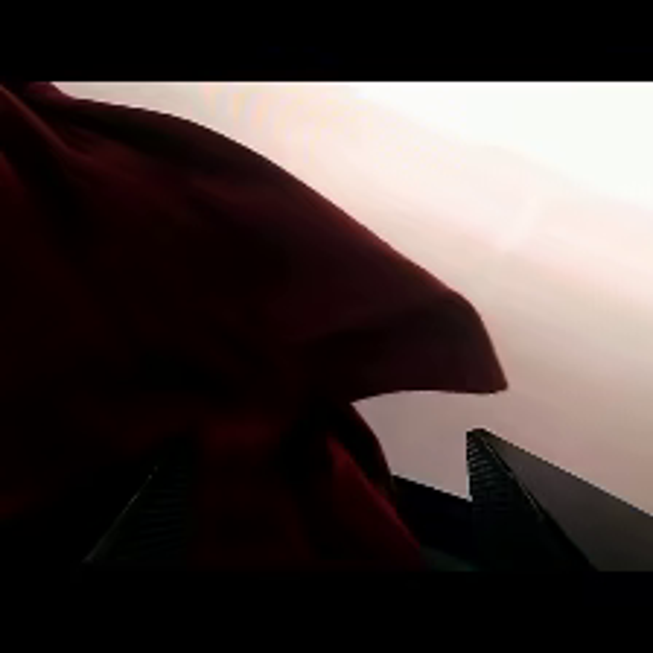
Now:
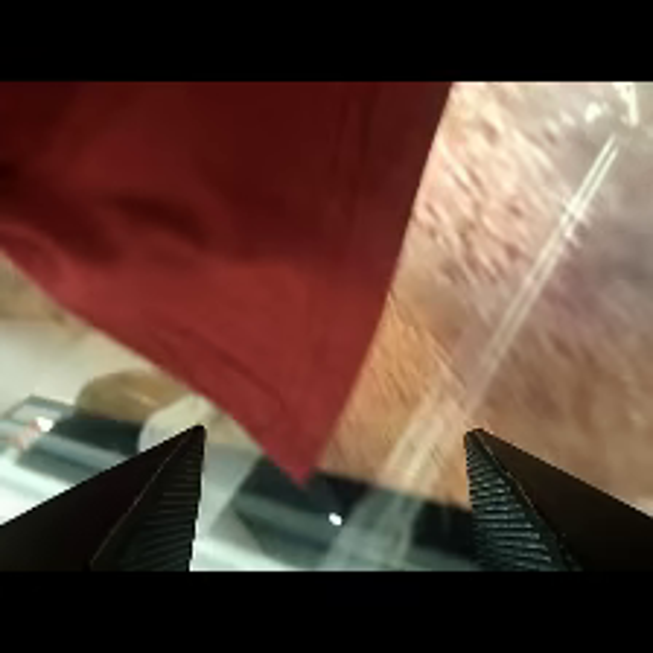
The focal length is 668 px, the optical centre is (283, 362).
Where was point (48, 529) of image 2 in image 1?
on the gripper
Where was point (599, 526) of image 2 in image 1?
on the gripper
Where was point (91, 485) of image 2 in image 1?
on the gripper
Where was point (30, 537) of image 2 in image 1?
on the gripper
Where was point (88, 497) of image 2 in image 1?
on the gripper
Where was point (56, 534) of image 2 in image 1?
on the gripper
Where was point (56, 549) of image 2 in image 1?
on the gripper
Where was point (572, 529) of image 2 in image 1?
on the gripper
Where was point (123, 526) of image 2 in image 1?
on the gripper
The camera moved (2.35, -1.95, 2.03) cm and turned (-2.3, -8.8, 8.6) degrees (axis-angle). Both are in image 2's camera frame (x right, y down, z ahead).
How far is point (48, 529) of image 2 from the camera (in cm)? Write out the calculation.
Match in image 1: it moves with the camera, so can't triangulate
Estimated depth ≈ 11.4 cm
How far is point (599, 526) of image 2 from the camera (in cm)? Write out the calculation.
Match in image 1: it moves with the camera, so can't triangulate
Estimated depth ≈ 11.9 cm
